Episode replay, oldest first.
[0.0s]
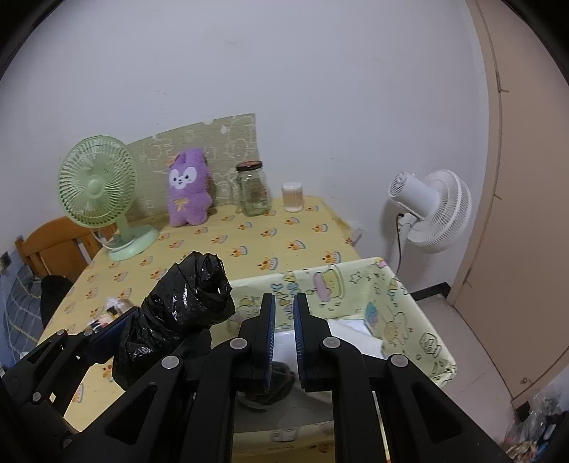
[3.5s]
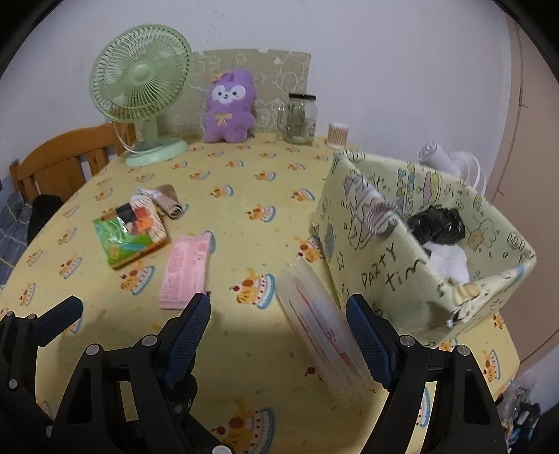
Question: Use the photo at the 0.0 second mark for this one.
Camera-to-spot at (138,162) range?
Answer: About 57.0 cm

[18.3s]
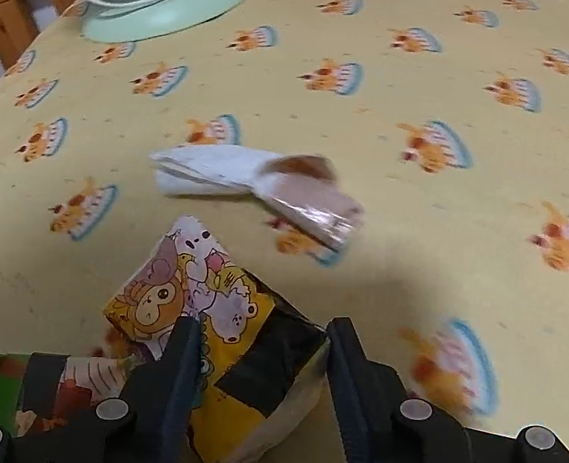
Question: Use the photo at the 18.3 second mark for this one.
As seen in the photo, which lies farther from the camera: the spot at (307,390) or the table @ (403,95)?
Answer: The table @ (403,95)

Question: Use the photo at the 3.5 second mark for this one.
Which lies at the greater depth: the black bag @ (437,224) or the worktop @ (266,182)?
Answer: The worktop

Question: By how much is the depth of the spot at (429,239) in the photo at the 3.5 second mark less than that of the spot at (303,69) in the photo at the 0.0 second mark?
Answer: 30.7 cm

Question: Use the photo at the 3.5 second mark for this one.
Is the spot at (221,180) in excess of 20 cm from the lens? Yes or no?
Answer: Yes

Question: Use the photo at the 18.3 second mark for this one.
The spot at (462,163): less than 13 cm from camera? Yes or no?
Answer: No

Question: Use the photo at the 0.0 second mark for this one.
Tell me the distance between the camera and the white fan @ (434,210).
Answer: About 55.3 cm

